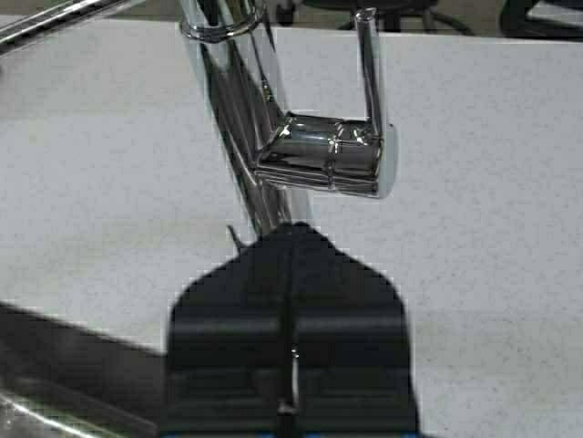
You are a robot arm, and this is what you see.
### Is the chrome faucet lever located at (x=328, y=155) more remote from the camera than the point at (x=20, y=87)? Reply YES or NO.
NO

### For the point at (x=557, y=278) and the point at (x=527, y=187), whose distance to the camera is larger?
The point at (x=527, y=187)

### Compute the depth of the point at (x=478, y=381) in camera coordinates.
38.7 cm

